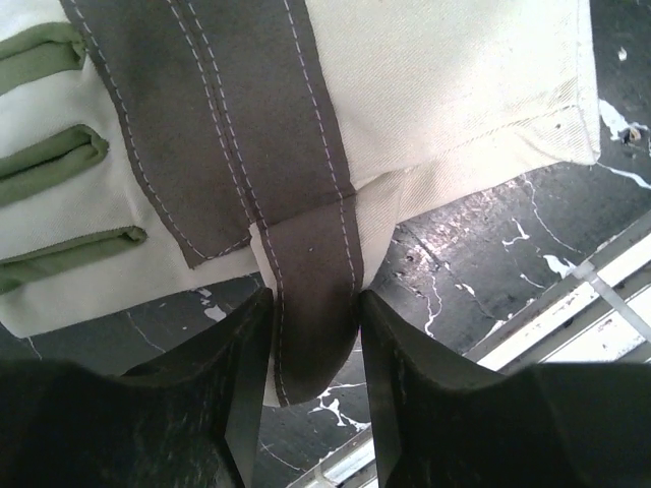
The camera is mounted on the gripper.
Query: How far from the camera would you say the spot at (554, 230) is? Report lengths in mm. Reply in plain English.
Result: The estimated depth of the spot at (554, 230) from the camera is 154 mm.
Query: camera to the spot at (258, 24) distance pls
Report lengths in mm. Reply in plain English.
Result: The camera is separated from the spot at (258, 24) by 128 mm.
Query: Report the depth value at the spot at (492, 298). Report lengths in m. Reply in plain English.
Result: The distance from the camera to the spot at (492, 298) is 0.165 m.
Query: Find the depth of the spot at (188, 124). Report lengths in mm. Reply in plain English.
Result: In camera coordinates, the spot at (188, 124) has a depth of 138 mm.
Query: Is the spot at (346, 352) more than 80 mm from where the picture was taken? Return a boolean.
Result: true
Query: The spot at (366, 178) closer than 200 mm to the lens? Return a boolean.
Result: true
